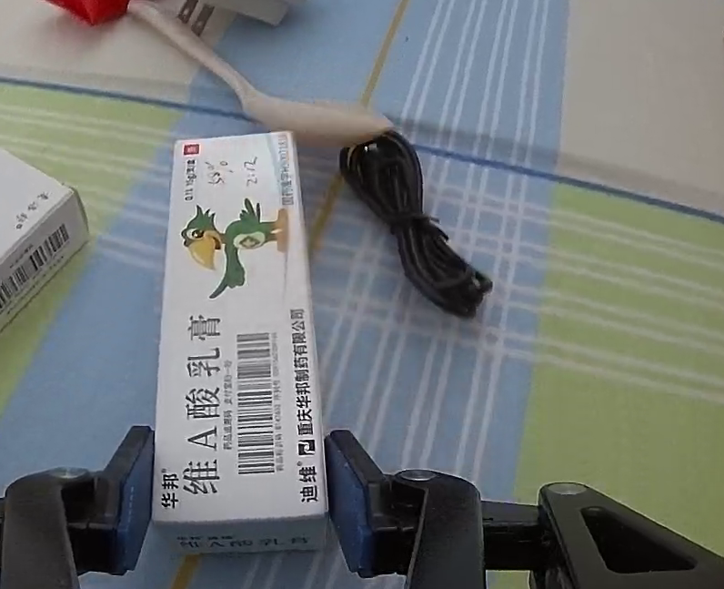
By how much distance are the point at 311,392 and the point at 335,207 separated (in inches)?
4.01

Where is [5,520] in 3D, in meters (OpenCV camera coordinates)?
(-0.044, 0.029, 0.075)

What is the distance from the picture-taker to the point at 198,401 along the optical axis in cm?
13.7

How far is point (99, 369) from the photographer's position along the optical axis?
7.48 inches

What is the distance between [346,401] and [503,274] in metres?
0.066

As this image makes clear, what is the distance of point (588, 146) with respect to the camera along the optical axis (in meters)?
0.247

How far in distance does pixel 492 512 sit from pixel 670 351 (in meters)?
0.132

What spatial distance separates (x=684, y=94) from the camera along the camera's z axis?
267 millimetres

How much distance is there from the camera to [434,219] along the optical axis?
21.3 centimetres

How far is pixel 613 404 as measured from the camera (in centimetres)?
19.1

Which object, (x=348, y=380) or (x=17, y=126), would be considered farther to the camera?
(x=17, y=126)

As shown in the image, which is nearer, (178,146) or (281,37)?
(178,146)

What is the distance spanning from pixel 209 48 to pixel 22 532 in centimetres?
23.4

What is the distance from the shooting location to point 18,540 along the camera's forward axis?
0.071 meters

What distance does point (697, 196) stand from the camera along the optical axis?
236 millimetres

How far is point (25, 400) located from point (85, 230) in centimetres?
6.0

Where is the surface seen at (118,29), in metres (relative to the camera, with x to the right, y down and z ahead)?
(-0.108, -0.122, 0.281)

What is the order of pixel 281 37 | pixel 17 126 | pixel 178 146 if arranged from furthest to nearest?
1. pixel 281 37
2. pixel 17 126
3. pixel 178 146

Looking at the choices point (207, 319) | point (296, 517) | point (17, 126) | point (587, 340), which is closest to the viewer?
point (296, 517)

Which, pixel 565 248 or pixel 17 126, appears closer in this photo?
pixel 565 248

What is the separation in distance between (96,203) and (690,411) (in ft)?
0.686

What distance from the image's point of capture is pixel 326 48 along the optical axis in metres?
0.273

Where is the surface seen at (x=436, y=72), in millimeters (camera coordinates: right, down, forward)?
(32, -89, 266)
